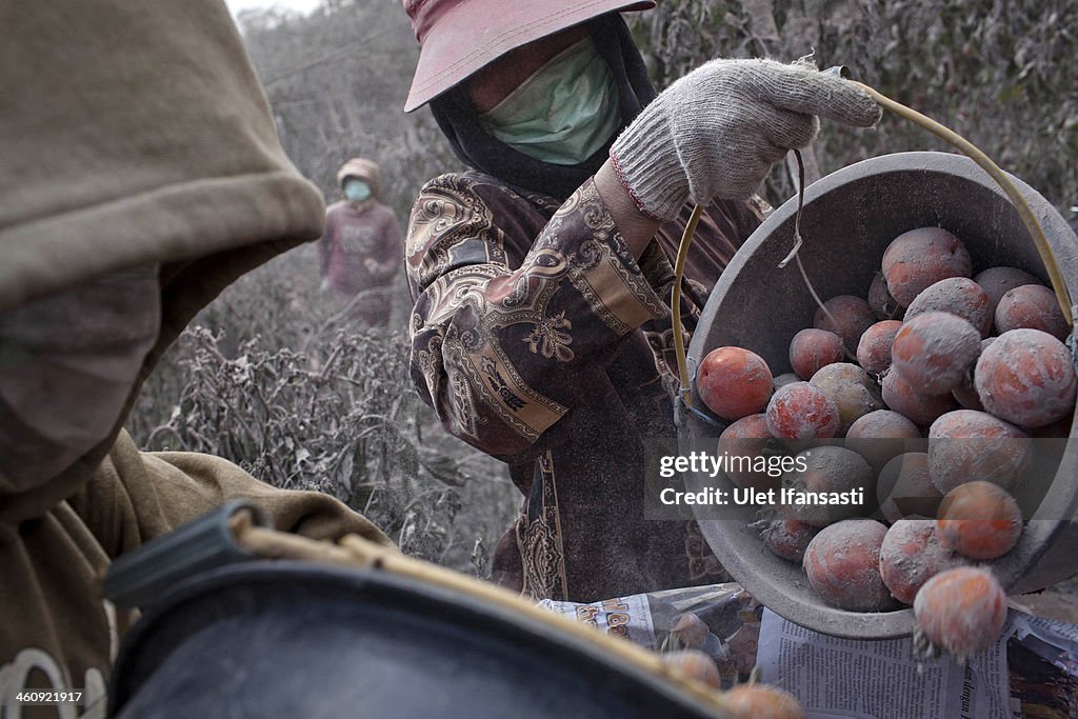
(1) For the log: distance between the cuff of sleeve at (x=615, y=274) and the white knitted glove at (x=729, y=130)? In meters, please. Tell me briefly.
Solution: Around 0.15 m, point to point.
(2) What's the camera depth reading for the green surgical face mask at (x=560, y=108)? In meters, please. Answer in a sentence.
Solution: It's about 1.33 m away.
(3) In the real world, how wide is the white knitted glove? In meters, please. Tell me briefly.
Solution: Something like 0.10 m.
